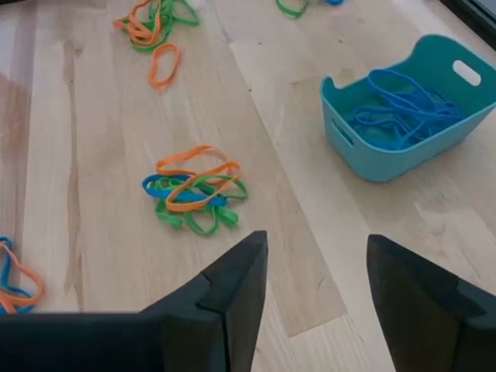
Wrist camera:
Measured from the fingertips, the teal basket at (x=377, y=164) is 0.18 m away.
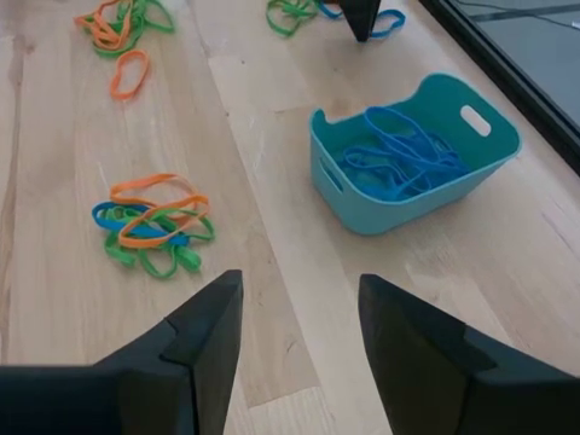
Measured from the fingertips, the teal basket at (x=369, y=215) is 0.18 m away.
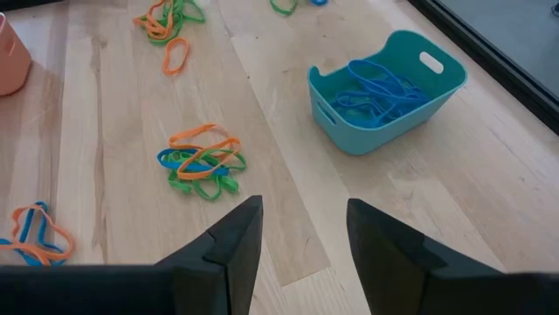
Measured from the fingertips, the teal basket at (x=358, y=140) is 0.18 m away.
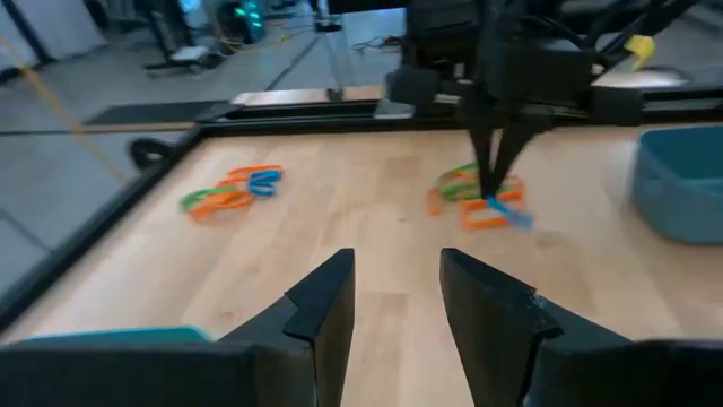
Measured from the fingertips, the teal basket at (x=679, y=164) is 0.38 m away.
